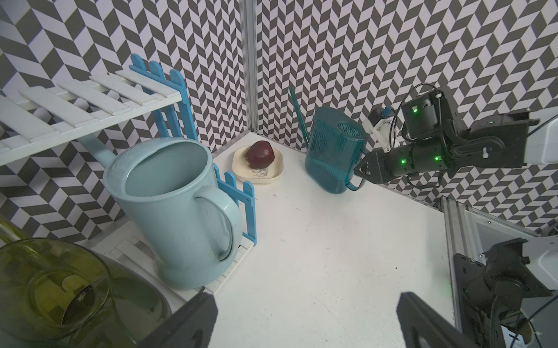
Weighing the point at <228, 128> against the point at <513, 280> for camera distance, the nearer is the point at <513, 280>.
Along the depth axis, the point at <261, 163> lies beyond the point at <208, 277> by 10 inches.
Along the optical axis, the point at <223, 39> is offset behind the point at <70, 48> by 10 inches.
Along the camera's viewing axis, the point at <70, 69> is 12 inches out.
